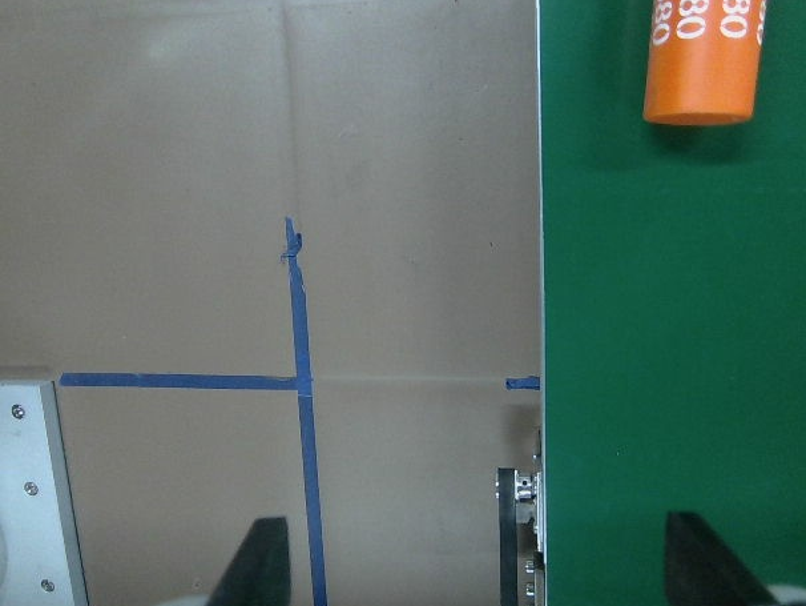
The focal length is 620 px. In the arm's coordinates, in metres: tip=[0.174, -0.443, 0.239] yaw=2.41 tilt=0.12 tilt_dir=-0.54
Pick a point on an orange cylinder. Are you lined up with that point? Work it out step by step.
Orange cylinder: at (705, 27)
Going straight down, the gripper lands at: (491, 345)
Gap right in the picture ~ 0.092 m
Gap up in the picture ~ 0.156 m
Picture right, in the arm's axes = (cos(yaw), sin(yaw)) = (cos(2.41), sin(2.41)) = (-0.744, 0.668)
Picture up, in the arm's axes = (-sin(yaw), cos(yaw)) = (-0.668, -0.744)
Move = gap right * picture right + gap up * picture up = 0.092 * (-0.744, 0.668) + 0.156 * (-0.668, -0.744) = (-0.173, -0.055) m
Target = tip + move = (0.174, -0.443) + (-0.173, -0.055) = (0.001, -0.498) m
Length of the move = sqrt((-0.173)**2 + (-0.055)**2) = 0.182 m
Lined up (within 0.02 m)? 0.182 >= 0.02, so no
